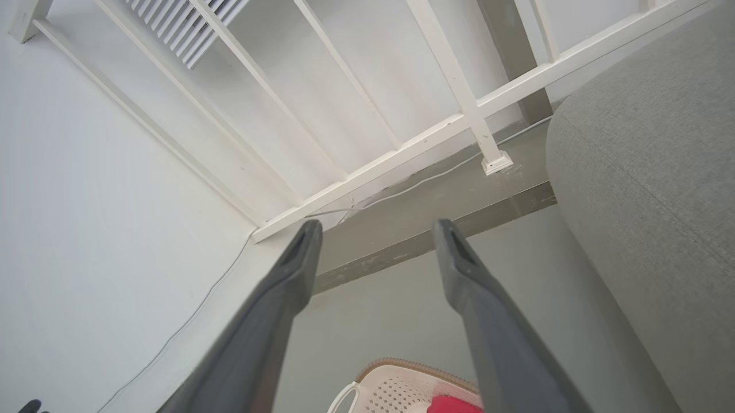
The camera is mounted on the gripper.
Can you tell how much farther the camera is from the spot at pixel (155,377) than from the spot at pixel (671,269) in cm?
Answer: ~76.0 centimeters
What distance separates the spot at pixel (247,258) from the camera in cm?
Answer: ~105.2 centimeters
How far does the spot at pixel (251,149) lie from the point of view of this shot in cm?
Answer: ~87.1 centimeters
